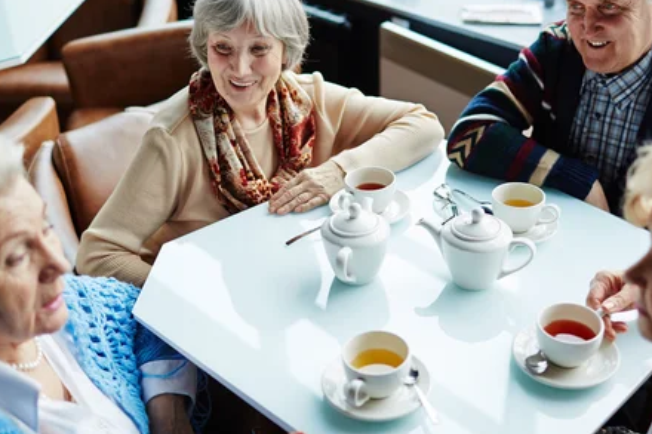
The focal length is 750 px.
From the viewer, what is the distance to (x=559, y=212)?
1.61 metres

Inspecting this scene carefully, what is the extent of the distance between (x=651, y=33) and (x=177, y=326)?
1222 mm

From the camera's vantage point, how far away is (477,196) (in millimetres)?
1739

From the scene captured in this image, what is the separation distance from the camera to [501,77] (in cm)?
193

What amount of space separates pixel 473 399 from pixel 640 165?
47 cm

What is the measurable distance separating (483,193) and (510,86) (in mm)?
330

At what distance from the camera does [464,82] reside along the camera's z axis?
7.05 ft

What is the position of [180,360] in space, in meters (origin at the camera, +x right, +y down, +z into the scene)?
(-0.29, 0.28, 1.50)

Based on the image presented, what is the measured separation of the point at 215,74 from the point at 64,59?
134 centimetres

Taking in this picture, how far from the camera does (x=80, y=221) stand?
2.10m

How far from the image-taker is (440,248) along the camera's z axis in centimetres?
146

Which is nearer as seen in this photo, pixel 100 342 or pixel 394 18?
pixel 100 342

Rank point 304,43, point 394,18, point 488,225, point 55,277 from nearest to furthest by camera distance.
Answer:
point 55,277
point 488,225
point 304,43
point 394,18

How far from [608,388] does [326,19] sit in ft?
8.41

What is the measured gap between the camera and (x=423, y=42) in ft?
7.29

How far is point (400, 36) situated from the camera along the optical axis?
2285 millimetres

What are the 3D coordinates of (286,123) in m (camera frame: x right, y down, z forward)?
(-0.10, -0.24, 1.94)

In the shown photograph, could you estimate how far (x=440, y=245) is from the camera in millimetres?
1447

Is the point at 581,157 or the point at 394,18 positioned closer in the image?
the point at 581,157

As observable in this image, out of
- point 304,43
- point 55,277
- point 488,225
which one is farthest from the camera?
point 304,43

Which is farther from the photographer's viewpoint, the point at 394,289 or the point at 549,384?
the point at 394,289

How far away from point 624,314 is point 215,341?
2.46 feet

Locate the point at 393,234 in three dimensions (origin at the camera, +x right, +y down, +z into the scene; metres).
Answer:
(0.15, 0.04, 1.66)
